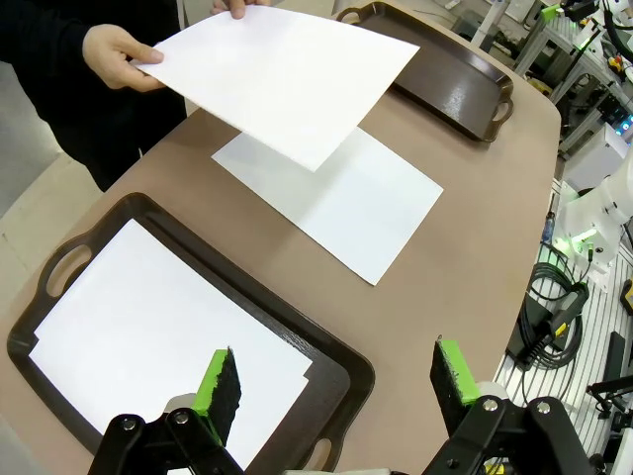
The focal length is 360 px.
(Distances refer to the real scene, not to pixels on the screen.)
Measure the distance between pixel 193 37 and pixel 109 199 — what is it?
9.72 inches

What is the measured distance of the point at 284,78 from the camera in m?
0.323

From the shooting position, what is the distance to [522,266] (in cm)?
53.2

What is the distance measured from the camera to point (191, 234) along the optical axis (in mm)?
434

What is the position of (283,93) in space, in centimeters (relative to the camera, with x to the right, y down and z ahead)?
(-3.6, -15.3, 31.5)

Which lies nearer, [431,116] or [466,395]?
[466,395]

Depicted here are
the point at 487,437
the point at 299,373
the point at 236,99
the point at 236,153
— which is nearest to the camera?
the point at 487,437

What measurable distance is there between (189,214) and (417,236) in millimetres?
324

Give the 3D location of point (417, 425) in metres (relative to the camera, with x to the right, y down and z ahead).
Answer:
(0.123, 0.217, 0.407)

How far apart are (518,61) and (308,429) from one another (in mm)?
2622

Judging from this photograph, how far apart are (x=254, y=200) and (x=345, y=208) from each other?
12.8 cm

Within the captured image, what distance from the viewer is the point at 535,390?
63.0 centimetres

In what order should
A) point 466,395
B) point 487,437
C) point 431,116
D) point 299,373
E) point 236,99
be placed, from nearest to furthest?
point 487,437, point 466,395, point 236,99, point 299,373, point 431,116

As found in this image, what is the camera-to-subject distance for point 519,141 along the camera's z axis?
0.652 m

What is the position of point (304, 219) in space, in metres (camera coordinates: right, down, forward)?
(-0.023, -0.048, 0.482)

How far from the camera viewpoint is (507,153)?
2.053 ft

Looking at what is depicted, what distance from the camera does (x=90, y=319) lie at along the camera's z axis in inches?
14.74

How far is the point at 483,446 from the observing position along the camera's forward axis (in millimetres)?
74

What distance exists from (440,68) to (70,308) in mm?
801

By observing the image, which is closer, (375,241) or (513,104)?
(375,241)

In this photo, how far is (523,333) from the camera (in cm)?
65.1

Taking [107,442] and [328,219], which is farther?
[328,219]

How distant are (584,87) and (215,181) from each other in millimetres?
2581
